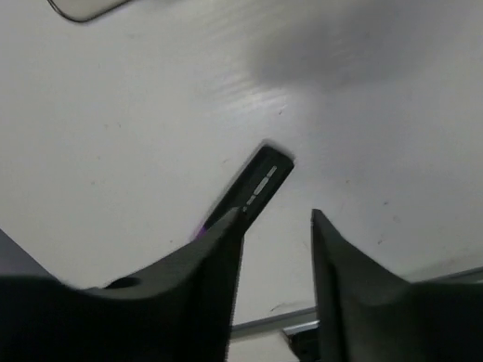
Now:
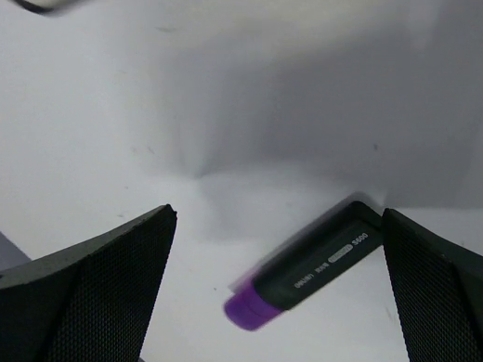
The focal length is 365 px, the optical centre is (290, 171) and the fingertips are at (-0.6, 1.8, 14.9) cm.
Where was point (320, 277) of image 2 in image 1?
[252, 208]
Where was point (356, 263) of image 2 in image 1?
[276, 190]
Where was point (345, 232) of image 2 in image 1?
[262, 167]
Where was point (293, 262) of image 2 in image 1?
[231, 197]
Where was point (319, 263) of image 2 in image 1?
[249, 196]
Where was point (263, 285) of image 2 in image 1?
[213, 224]
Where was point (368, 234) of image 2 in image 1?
[277, 166]
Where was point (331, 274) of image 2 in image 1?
[259, 204]
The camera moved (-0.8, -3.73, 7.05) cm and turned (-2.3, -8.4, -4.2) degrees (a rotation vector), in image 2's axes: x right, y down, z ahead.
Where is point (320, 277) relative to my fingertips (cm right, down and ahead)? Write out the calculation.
Match in image 1: (252, 208)
Lens distortion: small
Corrected for the turn = (252, 208) rotated by (2.3, 8.4, 4.2) degrees = (304, 192)
Disparity in y = 192 - 277 = -85 px
Pixels from centre = 192 - 171 = 21 px
Depth = (focal length · move down - pixels from centre · move ahead) / disparity = (365 · (-3.73) - 21 · 7.05) / (-85) = (-1361.45 - 148.05) / (-85) = -1509.5 / (-85) = 17.8 cm
Right of the camera = (x - centre x) · depth / focal length = (320 - 290) · 17.8 / 365 = 1.5 cm
Down from the camera = (y - centre y) · depth / focal length = (277 - 171) · 17.8 / 365 = 5.2 cm
Offset = (right, down, depth) - fingertips = (1.5, 5.2, 17.8) - (-0.6, 1.8, 14.9) = (2.1, 3.4, 2.9) cm
Between the fingers? no
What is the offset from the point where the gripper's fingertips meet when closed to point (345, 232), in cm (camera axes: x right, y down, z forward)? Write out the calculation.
Match in image 1: (262, 167)
Lens distortion: small
Corrected for the turn = (262, 167) rotated by (2.3, 8.4, 4.2) degrees = (316, 152)
Disparity in y = 152 - 232 = -80 px
Pixels from centre = 152 - 171 = -19 px
Depth = (focal length · move down - pixels from centre · move ahead) / disparity = (365 · (-3.73) - (-19) · 7.05) / (-80) = (-1361.45 - (-133.95)) / (-80) = -1227.5 / (-80) = 15.3 cm
Right of the camera = (x - centre x) · depth / focal length = (345 - 290) · 15.3 / 365 = 2.3 cm
Down from the camera = (y - centre y) · depth / focal length = (232 - 171) · 15.3 / 365 = 2.6 cm
Offset = (right, down, depth) - fingertips = (2.3, 2.6, 15.3) - (-0.6, 1.8, 14.9) = (2.9, 0.8, 0.4) cm
Between the fingers? maybe
